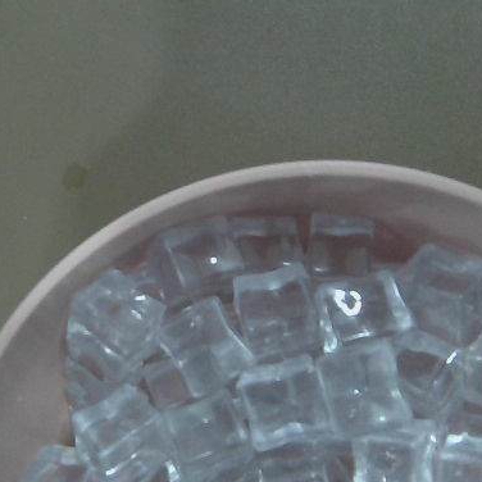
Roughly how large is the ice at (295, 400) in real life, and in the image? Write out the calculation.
Physical size ≈ 2.5 cm
Edges: (248, 413), (322, 393)
Apparent size = sqrt((322 - 248)^2 + (413 - 393)^2) = 77 px
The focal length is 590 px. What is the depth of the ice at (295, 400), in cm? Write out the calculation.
Depth = focal length * physical size / apparent size = 590 * 2.5 / 77 = 19.2 cm
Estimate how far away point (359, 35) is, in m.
0.22
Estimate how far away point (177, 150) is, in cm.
23.2
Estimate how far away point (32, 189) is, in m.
0.24
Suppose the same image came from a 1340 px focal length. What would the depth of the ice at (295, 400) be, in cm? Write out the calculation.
Depth = focal length * physical size / apparent size = 1340 * 2.5 / 77 = 43.5 cm
